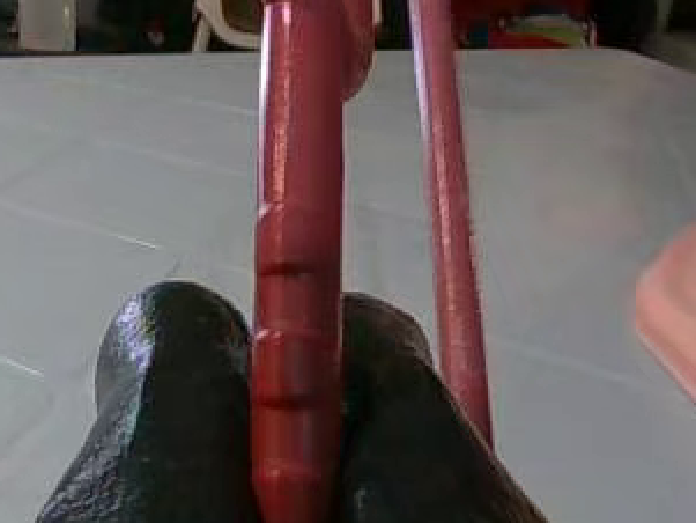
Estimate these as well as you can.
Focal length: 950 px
pixel (52, 311) or pixel (220, 413) farther away = Pixel (52, 311)
viewer distance to pixel (322, 484) = 6.5 cm
camera-to-pixel (12, 292) distance = 33.6 cm
distance pixel (220, 413) to pixel (12, 292) = 29.2 cm
